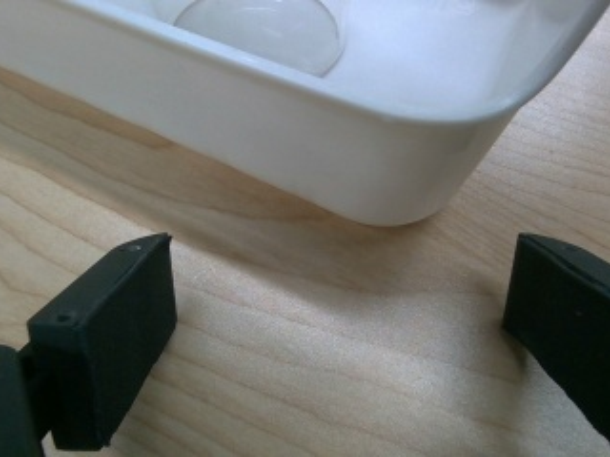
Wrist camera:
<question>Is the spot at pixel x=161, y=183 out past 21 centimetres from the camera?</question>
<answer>no</answer>
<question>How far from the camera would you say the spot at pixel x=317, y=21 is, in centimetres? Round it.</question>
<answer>about 15 centimetres</answer>
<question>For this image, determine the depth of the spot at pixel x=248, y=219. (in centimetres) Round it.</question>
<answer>about 11 centimetres</answer>
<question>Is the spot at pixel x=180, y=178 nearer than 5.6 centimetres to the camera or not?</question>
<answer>no</answer>
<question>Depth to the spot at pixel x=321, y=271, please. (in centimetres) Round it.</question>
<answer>about 11 centimetres</answer>
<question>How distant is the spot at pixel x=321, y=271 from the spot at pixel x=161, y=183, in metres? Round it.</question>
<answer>about 0.05 metres</answer>
